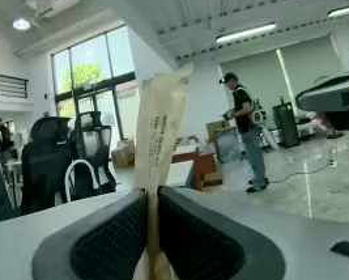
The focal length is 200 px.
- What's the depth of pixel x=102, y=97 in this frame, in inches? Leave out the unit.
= 235
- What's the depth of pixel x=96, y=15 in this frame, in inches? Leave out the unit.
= 200
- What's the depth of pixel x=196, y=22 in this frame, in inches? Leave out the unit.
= 130
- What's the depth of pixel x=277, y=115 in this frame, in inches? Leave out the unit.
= 193
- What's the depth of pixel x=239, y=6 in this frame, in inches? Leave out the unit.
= 117
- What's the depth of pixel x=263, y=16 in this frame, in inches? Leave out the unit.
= 128
